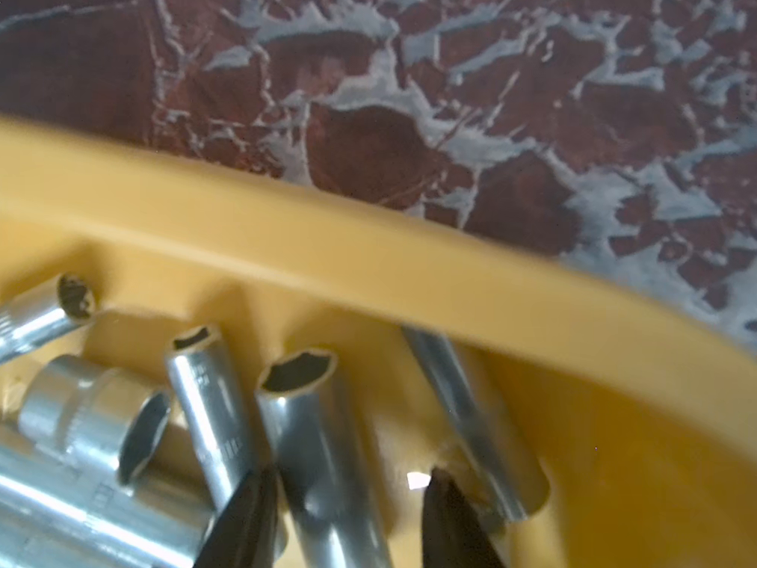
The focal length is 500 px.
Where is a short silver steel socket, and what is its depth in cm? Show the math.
Location: (43, 314)
Endpoints: (14, 297), (38, 347)
Span in the image = √((38 - 14)² + (347 - 297)²) = 55 px
Actual span ≈ 1.0 cm
Depth = focal length · actual span / span in the image = 500 · 1.0 / 55 = 9.1 cm
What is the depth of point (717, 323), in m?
0.099
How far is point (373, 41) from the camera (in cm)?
9.5
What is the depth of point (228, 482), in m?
0.099
